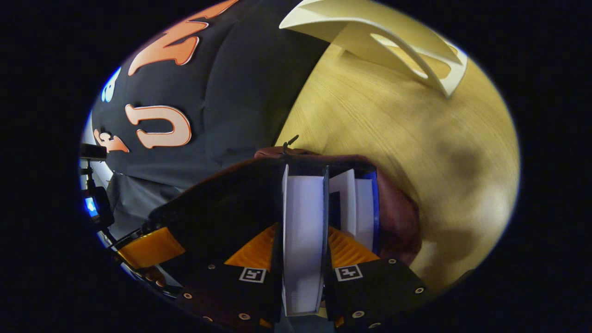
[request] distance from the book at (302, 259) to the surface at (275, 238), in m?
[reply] 0.030 metres
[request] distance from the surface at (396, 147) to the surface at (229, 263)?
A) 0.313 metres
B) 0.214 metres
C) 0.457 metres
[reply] B
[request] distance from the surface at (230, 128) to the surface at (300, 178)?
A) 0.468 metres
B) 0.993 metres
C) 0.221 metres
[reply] A
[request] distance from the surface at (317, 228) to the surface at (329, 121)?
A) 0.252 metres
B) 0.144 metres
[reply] A
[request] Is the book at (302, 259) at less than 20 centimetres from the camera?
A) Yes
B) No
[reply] A
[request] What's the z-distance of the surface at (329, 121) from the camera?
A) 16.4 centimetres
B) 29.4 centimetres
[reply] B
